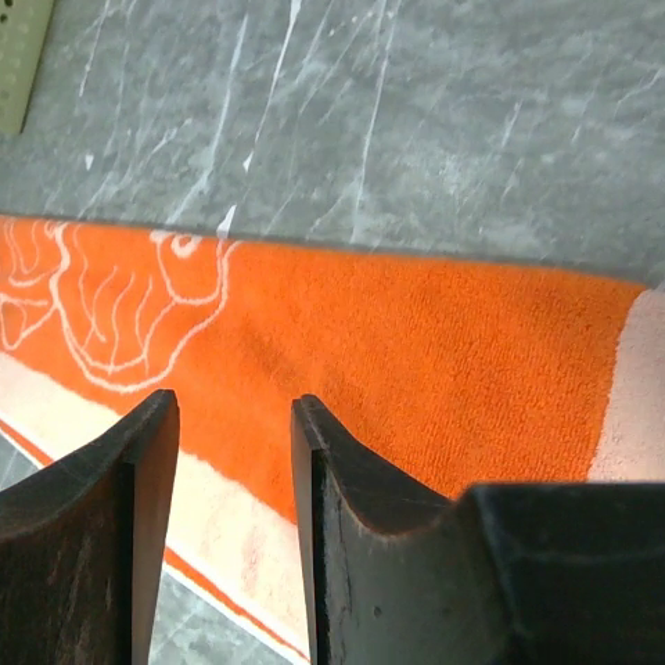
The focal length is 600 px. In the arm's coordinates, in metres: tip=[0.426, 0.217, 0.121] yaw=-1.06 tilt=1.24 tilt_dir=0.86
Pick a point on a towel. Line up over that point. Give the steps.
Towel: at (504, 373)
Spot straight below the gripper: (432, 425)
Gap right in the image ≈ 0.029 m
Gap up in the image ≈ 0.016 m
Image right, in the arm's axes = (cos(yaw), sin(yaw)) = (cos(-1.06), sin(-1.06)) = (0.489, -0.872)
Image up, in the arm's axes = (-sin(yaw), cos(yaw)) = (0.872, 0.489)
Move = gap right * image right + gap up * image up = 0.029 * (0.489, -0.872) + 0.016 * (0.872, 0.489) = (0.028, -0.017) m
Target = tip + move = (0.426, 0.217) + (0.028, -0.017) = (0.454, 0.200) m
Distance to move = sqrt(0.028^2 + (-0.017)^2) = 0.033 m
Already lined up (within 0.02 m)? 0.033 >= 0.02, so no
